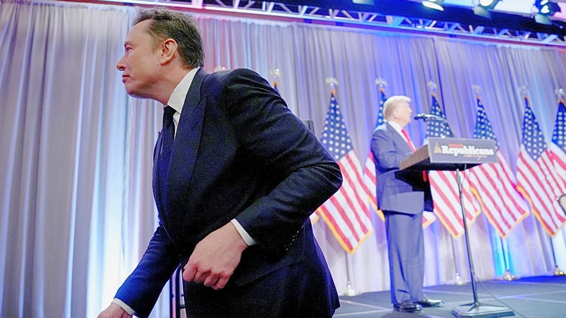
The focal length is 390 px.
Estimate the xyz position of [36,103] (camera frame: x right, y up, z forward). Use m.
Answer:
(-2.53, 0.57, 4.03)

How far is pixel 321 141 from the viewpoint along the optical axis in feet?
15.1

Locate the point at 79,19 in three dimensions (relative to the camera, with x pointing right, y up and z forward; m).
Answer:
(-2.29, 1.57, 4.41)

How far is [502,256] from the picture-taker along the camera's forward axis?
4961mm

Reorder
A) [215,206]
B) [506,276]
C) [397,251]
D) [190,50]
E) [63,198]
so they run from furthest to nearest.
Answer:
[506,276], [63,198], [397,251], [190,50], [215,206]

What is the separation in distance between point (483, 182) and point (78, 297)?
4.78m

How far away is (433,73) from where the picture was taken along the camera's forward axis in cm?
545

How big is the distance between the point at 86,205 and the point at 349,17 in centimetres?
396

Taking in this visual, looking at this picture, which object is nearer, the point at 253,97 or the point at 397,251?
the point at 253,97

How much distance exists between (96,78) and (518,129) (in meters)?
5.53

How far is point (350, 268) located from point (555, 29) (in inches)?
167

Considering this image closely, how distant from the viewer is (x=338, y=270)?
4387 mm

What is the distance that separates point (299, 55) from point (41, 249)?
3.53 metres

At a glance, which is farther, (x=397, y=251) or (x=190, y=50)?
(x=397, y=251)

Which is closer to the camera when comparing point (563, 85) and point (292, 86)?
point (292, 86)

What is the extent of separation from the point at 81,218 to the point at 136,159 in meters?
0.78

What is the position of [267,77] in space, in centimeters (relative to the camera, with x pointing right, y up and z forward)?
(-19, 100, 482)

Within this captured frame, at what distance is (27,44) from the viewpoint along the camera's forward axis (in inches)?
163

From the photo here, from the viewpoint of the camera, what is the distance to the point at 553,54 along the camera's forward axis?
624cm

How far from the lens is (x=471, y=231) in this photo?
495cm

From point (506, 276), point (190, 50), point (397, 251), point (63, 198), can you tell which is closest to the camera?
point (190, 50)

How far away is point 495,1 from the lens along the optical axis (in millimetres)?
4637

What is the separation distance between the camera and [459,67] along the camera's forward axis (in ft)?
18.5
